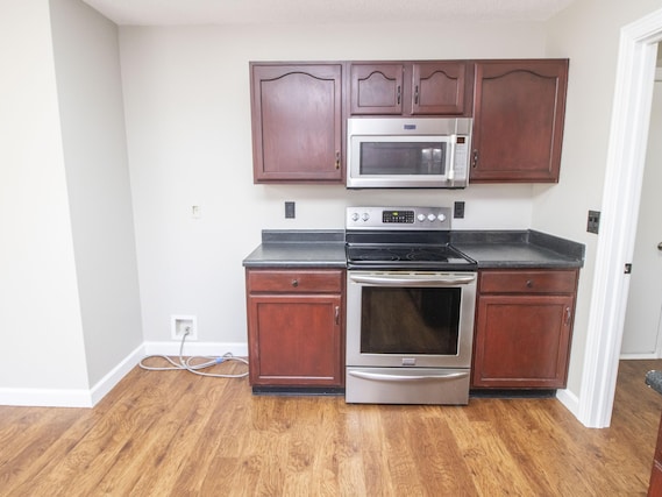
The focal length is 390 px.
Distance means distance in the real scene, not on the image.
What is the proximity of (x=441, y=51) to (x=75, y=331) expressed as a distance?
285cm

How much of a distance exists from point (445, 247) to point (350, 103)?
3.73ft

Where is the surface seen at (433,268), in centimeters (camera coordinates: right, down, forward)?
(57, 11, 217)

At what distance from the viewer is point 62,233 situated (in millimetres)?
2111

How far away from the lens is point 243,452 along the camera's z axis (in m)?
1.93

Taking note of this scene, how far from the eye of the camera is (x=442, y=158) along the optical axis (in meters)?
2.35

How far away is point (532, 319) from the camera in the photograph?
7.43 feet

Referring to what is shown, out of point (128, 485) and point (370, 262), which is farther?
point (370, 262)

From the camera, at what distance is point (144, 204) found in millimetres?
2765

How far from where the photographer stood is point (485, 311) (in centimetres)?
226

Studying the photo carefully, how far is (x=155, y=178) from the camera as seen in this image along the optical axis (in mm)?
2733

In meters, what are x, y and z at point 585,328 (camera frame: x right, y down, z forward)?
(1.41, 0.44, 2.17)

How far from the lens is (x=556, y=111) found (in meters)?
2.32

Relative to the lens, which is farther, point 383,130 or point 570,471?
point 383,130

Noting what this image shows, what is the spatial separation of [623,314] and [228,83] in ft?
8.91

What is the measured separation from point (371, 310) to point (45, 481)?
68.7 inches

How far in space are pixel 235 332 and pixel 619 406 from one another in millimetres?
2527

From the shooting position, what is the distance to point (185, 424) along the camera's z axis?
2.14m

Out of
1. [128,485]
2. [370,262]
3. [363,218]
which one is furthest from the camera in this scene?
[363,218]

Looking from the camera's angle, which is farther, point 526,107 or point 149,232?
point 149,232

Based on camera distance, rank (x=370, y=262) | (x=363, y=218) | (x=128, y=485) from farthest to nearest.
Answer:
(x=363, y=218), (x=370, y=262), (x=128, y=485)

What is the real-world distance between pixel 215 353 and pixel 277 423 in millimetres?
986

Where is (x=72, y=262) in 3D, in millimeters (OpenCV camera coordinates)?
(-1440, 77, 2138)
